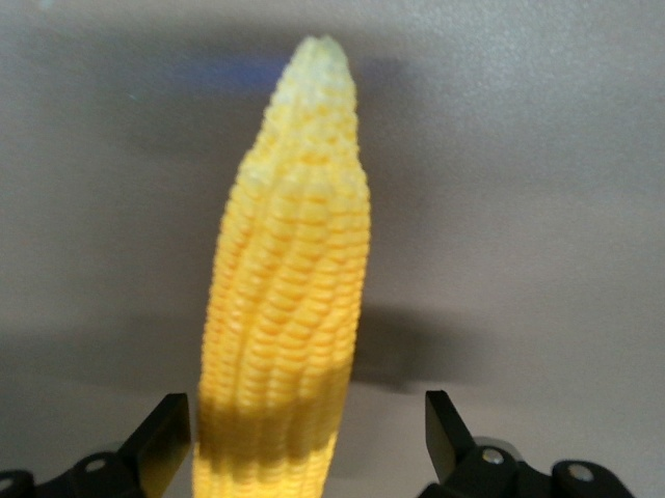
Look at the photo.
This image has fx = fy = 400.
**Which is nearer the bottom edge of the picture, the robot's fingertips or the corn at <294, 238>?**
the robot's fingertips

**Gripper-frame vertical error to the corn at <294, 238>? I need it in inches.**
2.8 inches up

